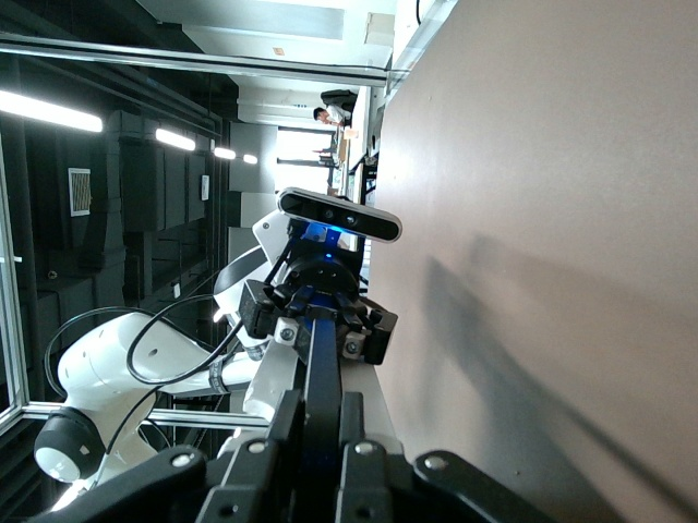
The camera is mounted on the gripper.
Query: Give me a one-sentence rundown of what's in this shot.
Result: A sideways view of a white robot arm with a camera mounted on it beside a plain tan surface, with black gripper parts in the foreground and a person at a desk in the background.
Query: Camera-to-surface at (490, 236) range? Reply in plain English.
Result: 388 millimetres, roughly.
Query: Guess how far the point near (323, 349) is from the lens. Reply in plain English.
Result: Approximately 203 millimetres.
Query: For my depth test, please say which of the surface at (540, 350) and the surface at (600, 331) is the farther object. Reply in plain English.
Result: The surface at (540, 350) is further away.
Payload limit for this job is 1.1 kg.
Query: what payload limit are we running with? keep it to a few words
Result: 1.1 kg
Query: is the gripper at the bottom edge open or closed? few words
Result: Can't tell from this view
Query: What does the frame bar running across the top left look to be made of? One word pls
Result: Metal
